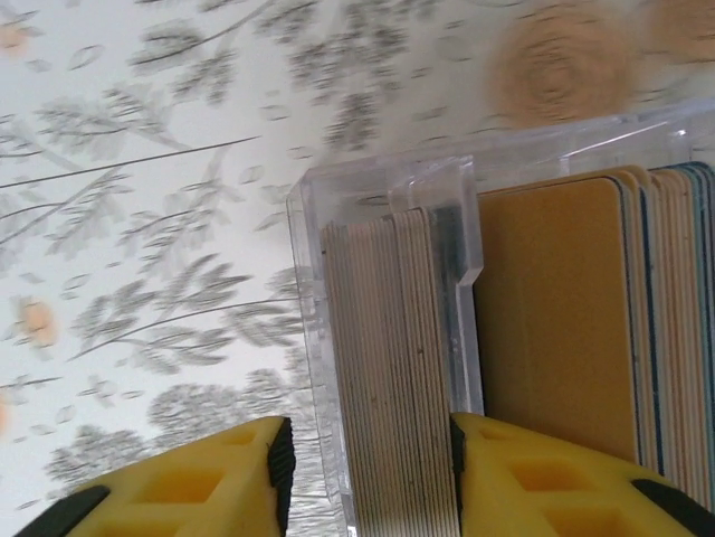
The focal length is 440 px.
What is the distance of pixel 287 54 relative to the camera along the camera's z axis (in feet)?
0.440

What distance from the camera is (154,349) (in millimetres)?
152

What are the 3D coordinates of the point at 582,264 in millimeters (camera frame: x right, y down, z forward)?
(38, -1, 74)

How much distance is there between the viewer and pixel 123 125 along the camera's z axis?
0.145 meters

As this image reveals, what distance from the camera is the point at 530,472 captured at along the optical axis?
7.0cm

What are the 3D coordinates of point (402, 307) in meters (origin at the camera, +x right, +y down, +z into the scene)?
(0.008, 0.007, 0.081)

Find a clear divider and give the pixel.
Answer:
(461, 225)

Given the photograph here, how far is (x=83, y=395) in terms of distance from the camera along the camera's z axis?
0.520 feet

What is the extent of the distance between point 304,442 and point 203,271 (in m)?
0.067

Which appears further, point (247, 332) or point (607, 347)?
point (247, 332)

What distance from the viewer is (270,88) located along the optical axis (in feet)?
0.447

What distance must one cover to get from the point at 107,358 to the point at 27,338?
0.110 ft

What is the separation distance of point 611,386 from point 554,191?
34mm

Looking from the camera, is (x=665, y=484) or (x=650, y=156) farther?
(x=650, y=156)

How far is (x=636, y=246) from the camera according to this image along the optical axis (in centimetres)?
6.9

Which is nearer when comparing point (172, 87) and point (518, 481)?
point (518, 481)

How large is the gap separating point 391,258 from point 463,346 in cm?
2.3

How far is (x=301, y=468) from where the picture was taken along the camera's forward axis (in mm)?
149

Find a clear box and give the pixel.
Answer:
[381,186]
